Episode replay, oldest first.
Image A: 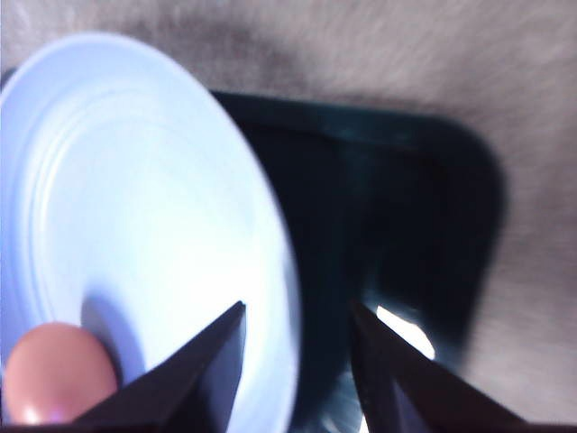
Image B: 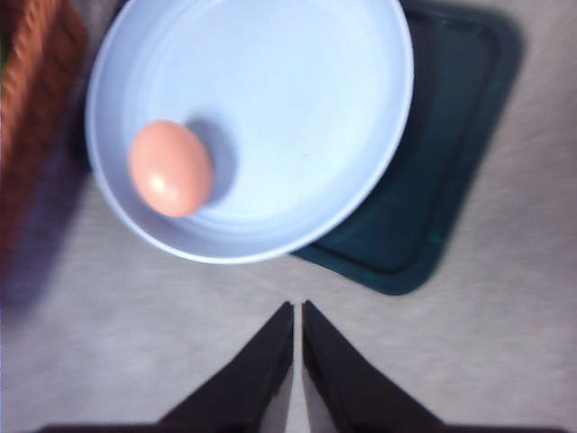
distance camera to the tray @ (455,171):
219 millimetres
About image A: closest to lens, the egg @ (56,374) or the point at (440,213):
the point at (440,213)
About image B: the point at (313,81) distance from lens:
244 millimetres
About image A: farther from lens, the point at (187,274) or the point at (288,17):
the point at (187,274)
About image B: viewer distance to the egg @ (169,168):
228 millimetres
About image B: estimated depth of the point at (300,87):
247 millimetres
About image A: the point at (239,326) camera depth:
107 millimetres
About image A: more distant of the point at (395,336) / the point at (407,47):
the point at (407,47)
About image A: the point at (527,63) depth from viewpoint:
107 millimetres
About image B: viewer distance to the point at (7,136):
249 millimetres
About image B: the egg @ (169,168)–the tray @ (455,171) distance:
156 millimetres
